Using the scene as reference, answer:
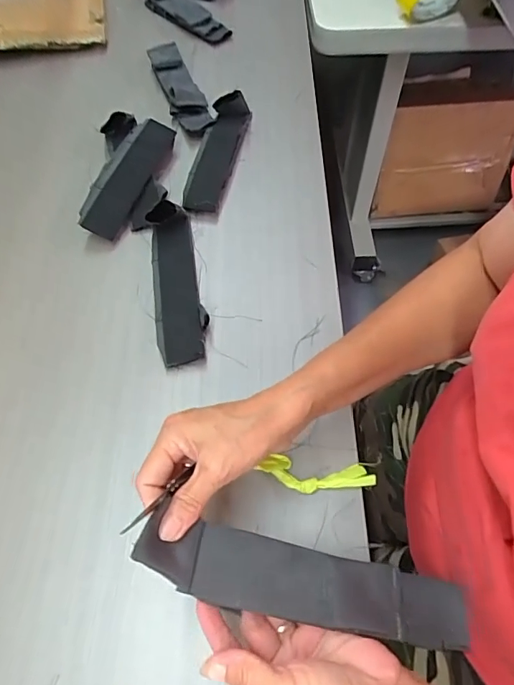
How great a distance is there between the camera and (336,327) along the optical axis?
45.8 cm

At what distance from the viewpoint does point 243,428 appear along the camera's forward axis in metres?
0.294

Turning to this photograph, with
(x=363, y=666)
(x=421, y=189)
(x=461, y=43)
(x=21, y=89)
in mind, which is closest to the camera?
(x=363, y=666)

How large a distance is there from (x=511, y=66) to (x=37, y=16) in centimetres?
113.1

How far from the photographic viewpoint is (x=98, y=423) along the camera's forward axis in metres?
0.467

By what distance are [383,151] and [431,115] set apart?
13.3cm

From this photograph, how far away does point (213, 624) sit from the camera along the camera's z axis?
300 millimetres

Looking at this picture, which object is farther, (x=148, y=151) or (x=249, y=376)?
(x=148, y=151)

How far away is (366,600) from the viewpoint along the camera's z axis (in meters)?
0.292

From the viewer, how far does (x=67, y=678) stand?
38.2 centimetres

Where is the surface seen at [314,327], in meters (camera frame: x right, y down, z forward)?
(0.060, -0.016, 0.462)

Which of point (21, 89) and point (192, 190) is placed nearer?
point (192, 190)

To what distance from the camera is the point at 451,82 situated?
1178 mm

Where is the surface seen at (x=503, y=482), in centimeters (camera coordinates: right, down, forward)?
(13.9, 7.9, 25.0)

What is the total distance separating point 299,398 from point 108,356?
0.244 meters

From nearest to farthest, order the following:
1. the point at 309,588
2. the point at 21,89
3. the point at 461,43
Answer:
the point at 309,588 < the point at 21,89 < the point at 461,43

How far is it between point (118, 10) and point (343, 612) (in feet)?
3.103

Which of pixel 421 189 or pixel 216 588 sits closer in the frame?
pixel 216 588

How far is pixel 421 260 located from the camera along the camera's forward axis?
1.343 m

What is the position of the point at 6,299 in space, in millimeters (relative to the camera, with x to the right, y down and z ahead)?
(-289, -49, 514)

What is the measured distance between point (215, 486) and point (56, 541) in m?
0.252

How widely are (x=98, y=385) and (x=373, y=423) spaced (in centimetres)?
30.1

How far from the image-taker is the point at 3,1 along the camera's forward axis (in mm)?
699
